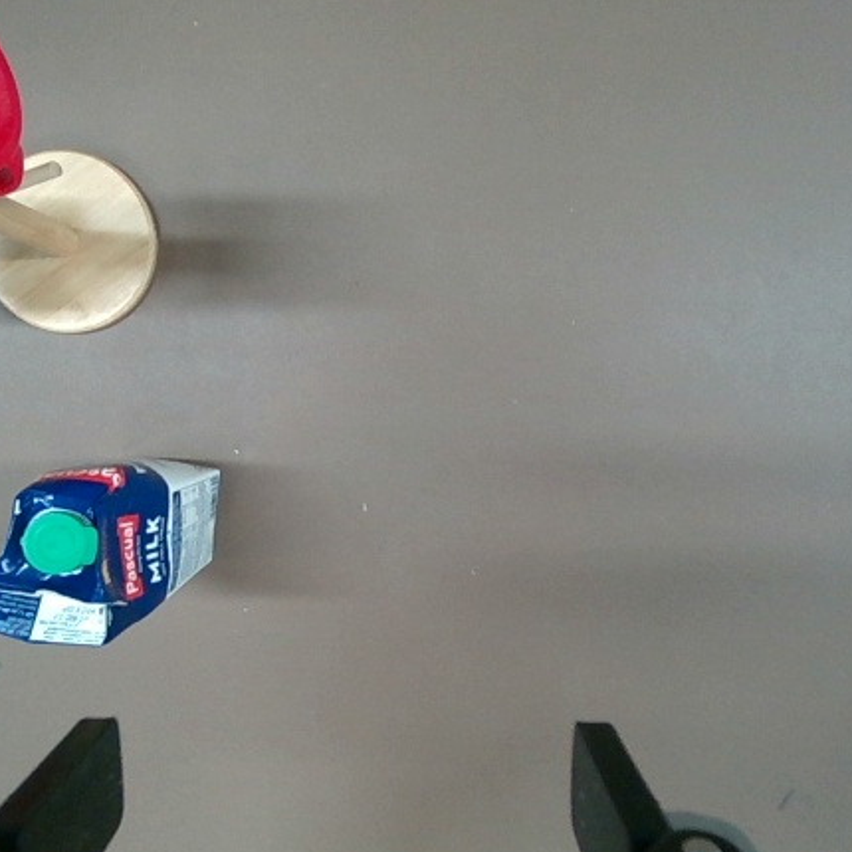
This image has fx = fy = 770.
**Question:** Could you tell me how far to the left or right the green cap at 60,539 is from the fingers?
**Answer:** 15.4 cm left

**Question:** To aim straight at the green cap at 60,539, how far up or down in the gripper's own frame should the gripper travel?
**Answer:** 1.3 cm up

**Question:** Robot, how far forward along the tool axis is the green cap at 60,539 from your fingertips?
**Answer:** Approx. 21.3 cm

